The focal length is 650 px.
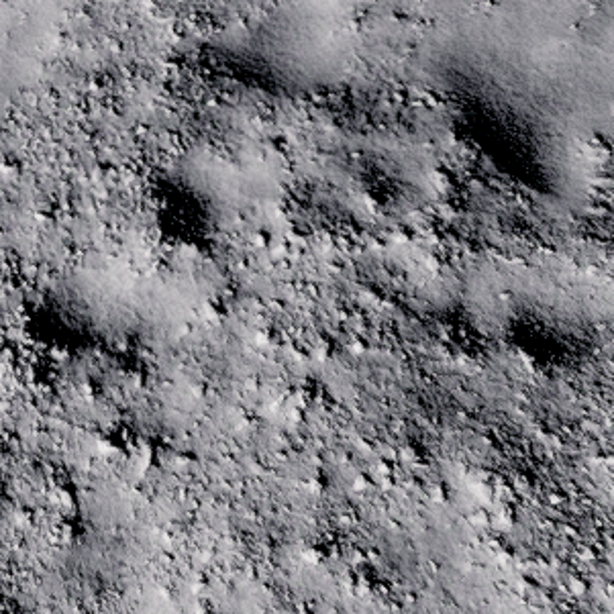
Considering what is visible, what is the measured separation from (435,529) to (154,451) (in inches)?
61.2

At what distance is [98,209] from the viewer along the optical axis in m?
4.46

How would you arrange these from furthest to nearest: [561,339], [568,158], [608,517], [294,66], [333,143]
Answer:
1. [294,66]
2. [333,143]
3. [568,158]
4. [561,339]
5. [608,517]

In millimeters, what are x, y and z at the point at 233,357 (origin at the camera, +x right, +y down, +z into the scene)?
(-404, 313, 3658)

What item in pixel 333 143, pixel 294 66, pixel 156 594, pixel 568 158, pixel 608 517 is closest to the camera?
pixel 608 517

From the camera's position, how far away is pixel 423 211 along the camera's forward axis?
388 centimetres

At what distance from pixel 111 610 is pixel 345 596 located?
1.20m

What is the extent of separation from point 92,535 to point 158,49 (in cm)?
347

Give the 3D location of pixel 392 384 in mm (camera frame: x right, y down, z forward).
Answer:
(451, 426, 3365)

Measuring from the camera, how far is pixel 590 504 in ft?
9.31

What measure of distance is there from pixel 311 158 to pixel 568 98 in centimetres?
155

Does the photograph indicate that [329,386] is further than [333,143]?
No

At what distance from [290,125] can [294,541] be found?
2663mm

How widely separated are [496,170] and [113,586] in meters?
3.11

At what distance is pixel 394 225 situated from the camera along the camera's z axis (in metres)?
3.87

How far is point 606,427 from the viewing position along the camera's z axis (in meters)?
3.01

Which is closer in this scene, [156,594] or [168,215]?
[156,594]

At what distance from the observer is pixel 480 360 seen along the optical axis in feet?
10.9

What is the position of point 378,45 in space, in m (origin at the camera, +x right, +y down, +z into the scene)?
(0.48, -1.64, 4.63)

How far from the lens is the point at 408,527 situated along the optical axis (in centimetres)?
296

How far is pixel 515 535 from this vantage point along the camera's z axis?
2840 millimetres

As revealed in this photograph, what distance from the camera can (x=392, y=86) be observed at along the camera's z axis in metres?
4.42
